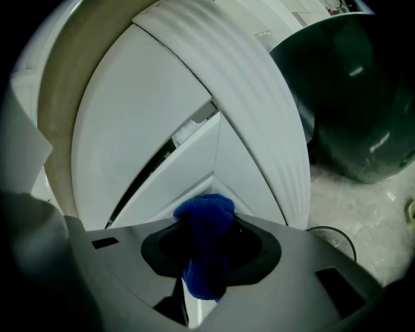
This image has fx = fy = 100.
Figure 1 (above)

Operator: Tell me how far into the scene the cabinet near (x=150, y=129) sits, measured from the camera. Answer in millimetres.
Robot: 56mm
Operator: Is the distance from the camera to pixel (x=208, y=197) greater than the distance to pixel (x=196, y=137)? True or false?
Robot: true
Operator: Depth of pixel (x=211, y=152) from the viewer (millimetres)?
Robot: 66mm
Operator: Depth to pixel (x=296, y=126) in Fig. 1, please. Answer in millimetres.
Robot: 61mm
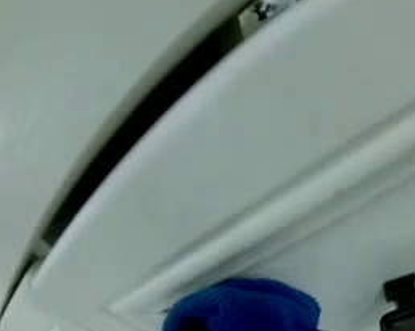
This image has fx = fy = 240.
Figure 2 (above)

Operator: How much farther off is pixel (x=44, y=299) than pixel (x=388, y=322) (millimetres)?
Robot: 44mm
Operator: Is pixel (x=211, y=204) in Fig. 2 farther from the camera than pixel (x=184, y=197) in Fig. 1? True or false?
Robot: false
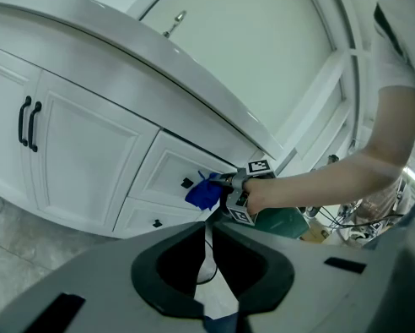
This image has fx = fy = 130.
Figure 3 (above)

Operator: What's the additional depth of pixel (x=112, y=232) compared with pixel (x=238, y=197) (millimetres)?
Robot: 114mm
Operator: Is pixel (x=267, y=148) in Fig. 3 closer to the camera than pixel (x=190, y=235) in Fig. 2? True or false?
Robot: false
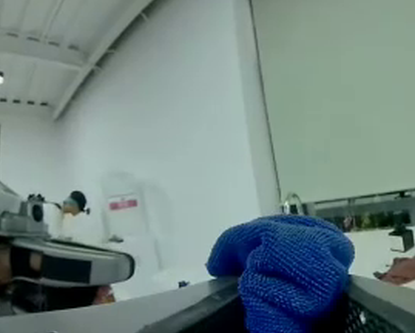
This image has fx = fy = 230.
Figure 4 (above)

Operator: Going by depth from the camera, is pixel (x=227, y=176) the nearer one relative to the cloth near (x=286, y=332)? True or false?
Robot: false
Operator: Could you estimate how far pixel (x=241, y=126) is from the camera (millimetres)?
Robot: 1227mm
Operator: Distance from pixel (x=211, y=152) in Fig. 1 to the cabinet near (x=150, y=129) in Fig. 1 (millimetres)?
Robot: 43mm
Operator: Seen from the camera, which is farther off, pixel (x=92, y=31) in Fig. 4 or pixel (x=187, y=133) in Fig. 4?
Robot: pixel (x=92, y=31) in Fig. 4
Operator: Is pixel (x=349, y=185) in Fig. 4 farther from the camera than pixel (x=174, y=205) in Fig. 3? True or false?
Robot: true
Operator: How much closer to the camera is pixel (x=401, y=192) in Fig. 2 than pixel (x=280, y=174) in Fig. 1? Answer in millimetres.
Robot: 26mm
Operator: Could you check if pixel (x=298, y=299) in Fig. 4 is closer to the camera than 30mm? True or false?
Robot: false
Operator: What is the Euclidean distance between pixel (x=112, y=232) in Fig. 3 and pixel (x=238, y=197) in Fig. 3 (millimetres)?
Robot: 485mm
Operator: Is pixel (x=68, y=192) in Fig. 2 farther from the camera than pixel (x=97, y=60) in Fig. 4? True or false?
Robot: false
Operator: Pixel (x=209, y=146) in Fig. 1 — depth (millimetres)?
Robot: 64mm
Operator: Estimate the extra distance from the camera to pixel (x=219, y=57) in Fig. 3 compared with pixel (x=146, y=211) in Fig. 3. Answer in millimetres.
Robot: 309mm
